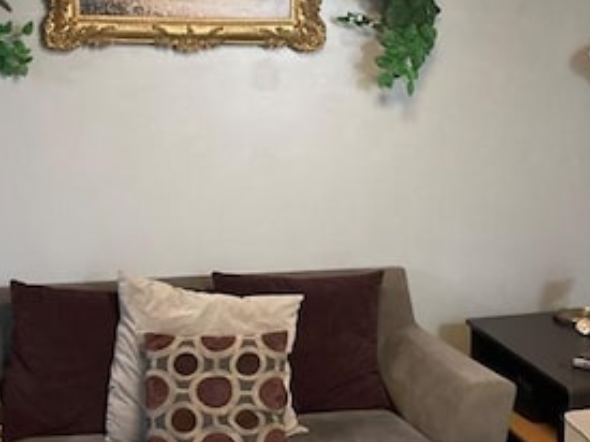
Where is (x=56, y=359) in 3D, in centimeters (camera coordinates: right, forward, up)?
(-71, 316, -41)

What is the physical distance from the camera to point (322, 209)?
3695 mm

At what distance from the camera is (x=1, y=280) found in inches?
139

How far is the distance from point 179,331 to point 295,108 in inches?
37.8

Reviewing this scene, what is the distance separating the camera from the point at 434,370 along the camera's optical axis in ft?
10.4

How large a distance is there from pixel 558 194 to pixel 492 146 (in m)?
0.32

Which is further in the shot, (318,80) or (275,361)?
(318,80)

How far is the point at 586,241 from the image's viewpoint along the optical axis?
3.92 m

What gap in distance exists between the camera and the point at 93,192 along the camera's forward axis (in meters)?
3.54

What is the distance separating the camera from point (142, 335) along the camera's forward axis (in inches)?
122

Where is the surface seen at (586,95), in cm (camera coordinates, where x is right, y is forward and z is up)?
(107, 384, 46)

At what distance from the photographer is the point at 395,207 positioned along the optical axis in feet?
12.3

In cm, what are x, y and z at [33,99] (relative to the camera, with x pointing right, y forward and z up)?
(-85, 347, 39)

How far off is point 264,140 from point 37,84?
772 mm

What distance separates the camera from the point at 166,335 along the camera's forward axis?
120 inches

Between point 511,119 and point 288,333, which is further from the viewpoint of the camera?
point 511,119

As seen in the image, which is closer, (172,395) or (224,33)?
(172,395)

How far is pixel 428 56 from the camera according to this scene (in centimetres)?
369

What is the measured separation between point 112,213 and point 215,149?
0.41m

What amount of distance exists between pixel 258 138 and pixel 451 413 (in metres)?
1.19

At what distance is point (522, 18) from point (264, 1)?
0.94 metres
